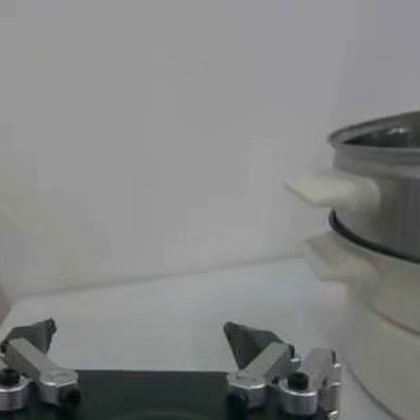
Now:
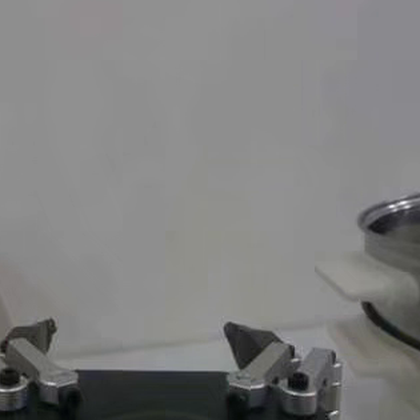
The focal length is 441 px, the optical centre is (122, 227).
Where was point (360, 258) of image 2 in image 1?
[328, 172]
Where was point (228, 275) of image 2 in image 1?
[206, 209]
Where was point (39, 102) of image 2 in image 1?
[13, 31]
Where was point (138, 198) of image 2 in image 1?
[116, 132]
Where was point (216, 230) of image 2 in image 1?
[194, 164]
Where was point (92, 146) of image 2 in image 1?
[69, 78]
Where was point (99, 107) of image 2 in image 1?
[75, 37]
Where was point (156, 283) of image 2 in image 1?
[135, 218]
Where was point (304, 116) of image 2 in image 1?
[284, 47]
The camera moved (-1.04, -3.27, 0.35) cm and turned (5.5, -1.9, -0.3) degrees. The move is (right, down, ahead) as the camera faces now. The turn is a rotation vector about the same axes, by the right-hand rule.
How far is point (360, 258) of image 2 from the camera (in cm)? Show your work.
In image 1: (328, 172)
Lens distortion: small
With the camera's turn undone = (328, 172) rotated by (-5.5, 1.9, 0.3) degrees = (345, 215)
Parallax in y = 215 - 258 = -43 px
Pixels from centre = 215 - 227 = -12 px
Depth = (focal length * move down - pixels from centre * move ahead) / parallax = (441 * (-3.27) - (-12) * 0.35) / (-43) = (-1442.07 - (-4.2)) / (-43) = -1437.87 / (-43) = 33.4 cm
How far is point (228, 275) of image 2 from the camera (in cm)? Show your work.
In image 1: (206, 209)
Lens distortion: small
With the camera's turn undone = (206, 209) rotated by (-5.5, 1.9, 0.3) degrees = (221, 252)
Parallax in y = 252 - 275 = -23 px
Pixels from centre = 252 - 227 = 25 px
Depth = (focal length * move down - pixels from centre * move ahead) / parallax = (441 * (-3.27) - 25 * 0.35) / (-23) = (-1442.07 - 8.75) / (-23) = -1450.82 / (-23) = 63.1 cm
